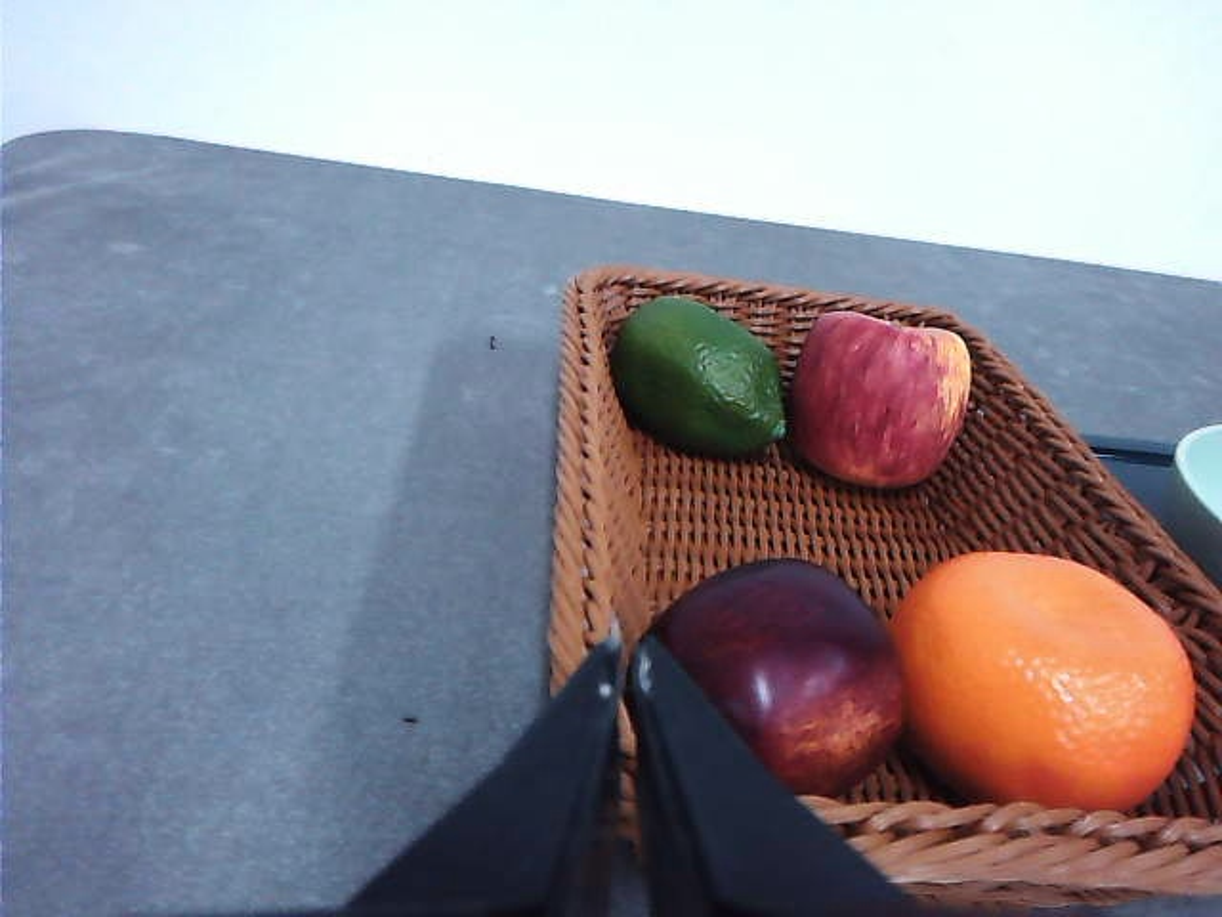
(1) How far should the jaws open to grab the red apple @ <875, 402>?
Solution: 0.069 m.
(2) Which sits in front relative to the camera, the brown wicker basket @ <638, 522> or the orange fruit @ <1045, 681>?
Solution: The orange fruit.
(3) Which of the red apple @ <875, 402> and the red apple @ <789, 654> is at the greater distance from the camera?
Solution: The red apple @ <875, 402>.
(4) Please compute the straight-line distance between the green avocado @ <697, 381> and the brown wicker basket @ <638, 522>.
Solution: 0.066 m.
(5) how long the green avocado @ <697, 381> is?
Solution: 0.081 m.
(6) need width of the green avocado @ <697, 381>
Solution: 0.058 m.
